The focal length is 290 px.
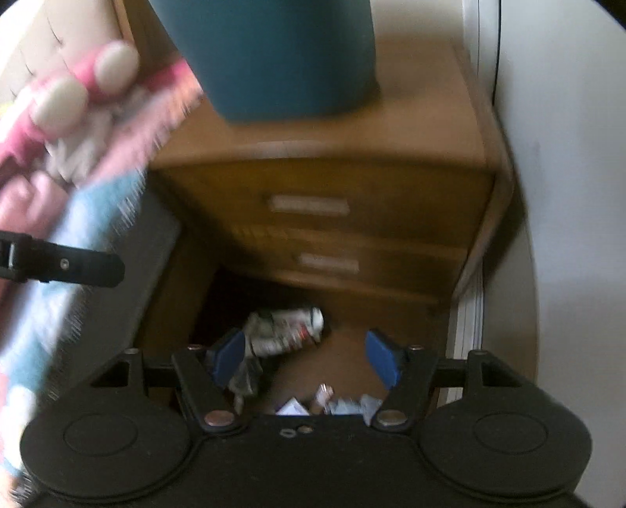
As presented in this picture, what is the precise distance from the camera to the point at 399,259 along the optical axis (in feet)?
1.390

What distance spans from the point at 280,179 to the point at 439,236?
0.698 feet

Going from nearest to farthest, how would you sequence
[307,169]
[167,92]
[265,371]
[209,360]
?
1. [209,360]
2. [307,169]
3. [167,92]
4. [265,371]

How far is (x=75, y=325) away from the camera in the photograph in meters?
0.294

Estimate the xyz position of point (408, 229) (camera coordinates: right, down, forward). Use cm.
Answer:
(13.0, -4.9, 35.2)

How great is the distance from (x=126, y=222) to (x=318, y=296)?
46.0 cm

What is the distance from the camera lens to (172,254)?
49.6cm

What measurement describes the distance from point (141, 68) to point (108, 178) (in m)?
0.324

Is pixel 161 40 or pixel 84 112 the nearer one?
pixel 84 112

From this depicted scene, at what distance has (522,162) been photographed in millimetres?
300

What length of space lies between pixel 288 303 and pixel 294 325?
76mm

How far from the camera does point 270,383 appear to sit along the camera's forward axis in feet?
2.022

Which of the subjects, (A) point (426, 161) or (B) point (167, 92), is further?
(B) point (167, 92)

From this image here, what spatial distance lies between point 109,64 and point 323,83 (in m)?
0.464

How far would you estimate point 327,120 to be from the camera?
0.963 feet

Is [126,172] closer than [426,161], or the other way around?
[426,161]

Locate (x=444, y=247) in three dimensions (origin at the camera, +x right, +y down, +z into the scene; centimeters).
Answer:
(18.6, -2.7, 36.1)

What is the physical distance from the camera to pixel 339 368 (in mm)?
606

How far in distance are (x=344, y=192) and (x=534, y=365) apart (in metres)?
0.290

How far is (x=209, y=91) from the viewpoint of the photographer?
28.0 centimetres

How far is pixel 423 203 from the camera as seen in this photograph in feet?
0.991

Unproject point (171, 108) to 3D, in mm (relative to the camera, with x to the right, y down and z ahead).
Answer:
(-252, -298, 435)

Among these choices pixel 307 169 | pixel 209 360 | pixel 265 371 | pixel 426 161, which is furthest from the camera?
pixel 265 371
